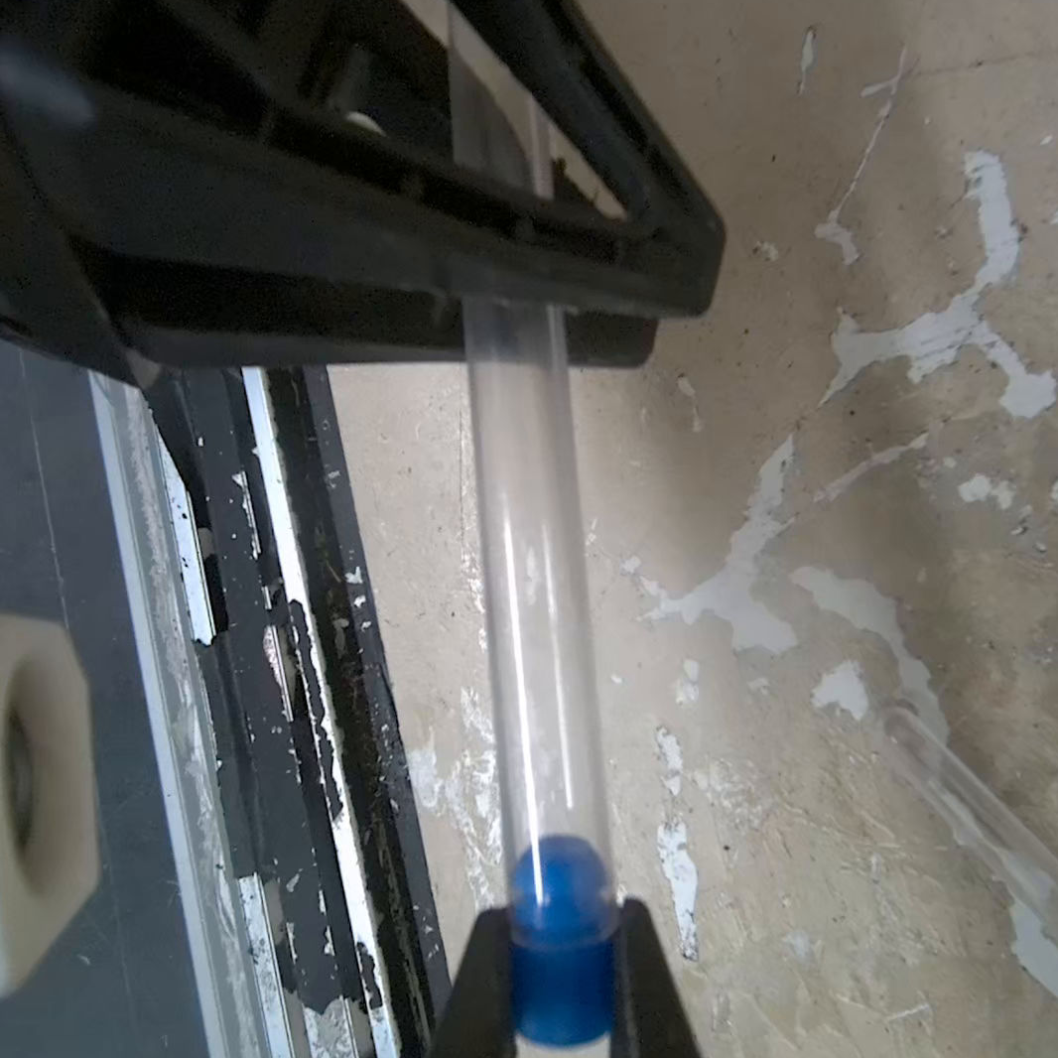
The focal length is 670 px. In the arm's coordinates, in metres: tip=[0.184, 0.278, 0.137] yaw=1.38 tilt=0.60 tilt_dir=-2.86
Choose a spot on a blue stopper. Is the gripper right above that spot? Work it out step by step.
Blue stopper: pixel (562, 993)
Going straight down, the gripper lands at: (555, 945)
Offset right in the picture ≈ 0.005 m
Offset up in the picture ≈ 0.001 m
Picture right, in the arm's axes = (cos(yaw), sin(yaw)) = (cos(1.38), sin(1.38)) = (0.190, 0.982)
Picture up, in the arm's axes = (-sin(yaw), cos(yaw)) = (-0.982, 0.190)
Move = offset right · picture right + offset up · picture up = 0.005 · (0.190, 0.982) + 0.001 · (-0.982, 0.190) = (0.000, 0.005) m
Target = tip + move = (0.184, 0.278) + (0.000, 0.005) = (0.184, 0.283) m
Distance to move = √(0.000² + 0.005²) = 0.005 m
Lined up (within 0.02 m)? 0.005 < 0.02, so yes
